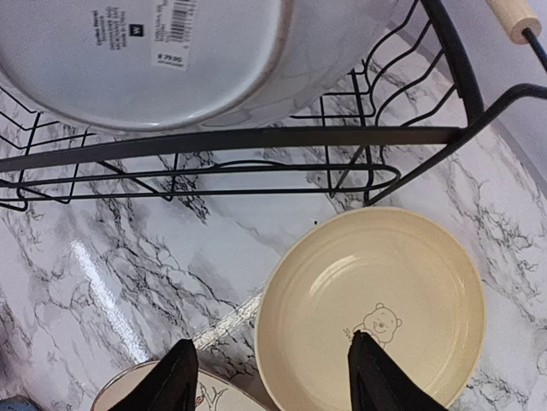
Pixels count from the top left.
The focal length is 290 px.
<question>Does the end effector need a leftward or rightward shift to align with the sticker at [173, 14]?</question>
<answer>left</answer>
<question>State the lateral offset of the pale yellow plate at [380, 271] with respect to the gripper tips. (in millimeters)</question>
<answer>right by 95 mm</answer>
<question>is the rack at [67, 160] more right than the gripper fingers</question>
<answer>no</answer>
<question>In its own camera frame, must the tool tip rise or drop to point straight at the sticker at [173, 14]?</question>
<answer>up</answer>
<question>What's the range from the camera to the rack? (in millimeters)</question>
<answer>121 mm</answer>
